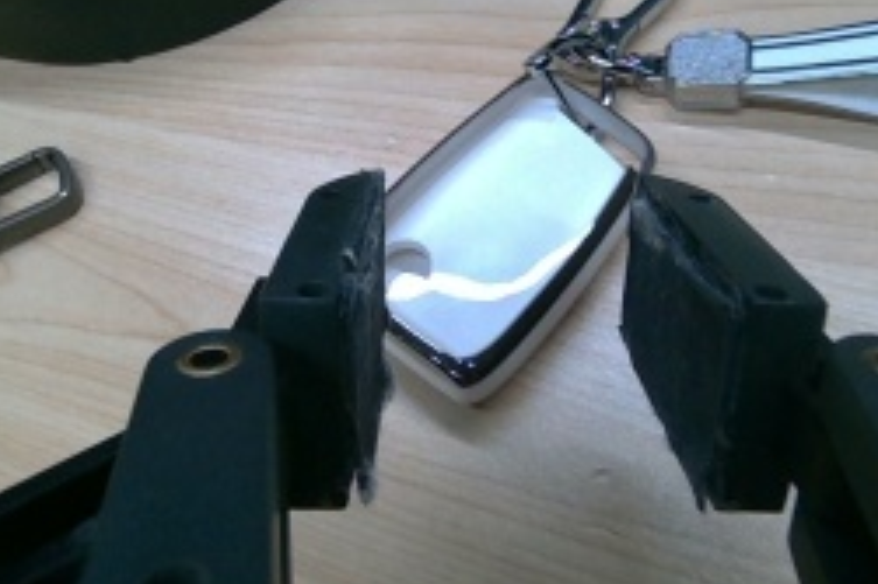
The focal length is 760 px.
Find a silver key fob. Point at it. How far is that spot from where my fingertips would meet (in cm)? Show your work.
Where the fingertips would meet: at (506, 253), depth ≈ 11.2 cm
Silver key fob: at (505, 208), depth ≈ 14.7 cm
Ahead = object depth - fingertip depth = 14.7 - 11.2 = 3.5 cm
Right of the fingertips ≈ 0.3 cm
Down from the fingertips ≈ -0.7 cm
Straight-line distance = sqrt(ahead^2 + right^2 + down^2) = sqrt(3.5^2 + 0.3^2 + (-0.7)^2) = 3.6 cm
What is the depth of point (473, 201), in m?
0.15
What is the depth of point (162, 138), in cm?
18.8
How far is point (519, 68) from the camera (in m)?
0.18
